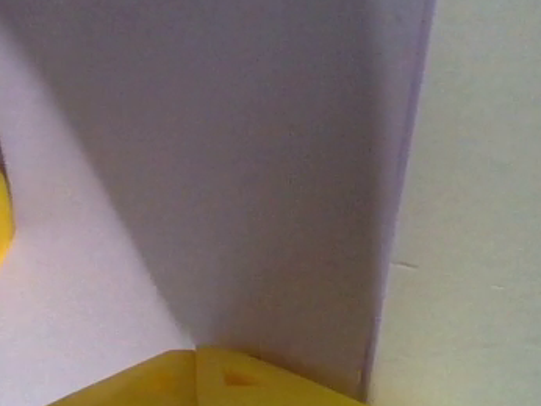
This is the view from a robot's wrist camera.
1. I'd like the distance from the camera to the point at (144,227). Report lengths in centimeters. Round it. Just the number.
10
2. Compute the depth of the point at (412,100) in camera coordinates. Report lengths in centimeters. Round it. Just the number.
7
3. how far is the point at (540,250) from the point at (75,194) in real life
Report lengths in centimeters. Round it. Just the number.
7
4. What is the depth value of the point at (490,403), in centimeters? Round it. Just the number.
7
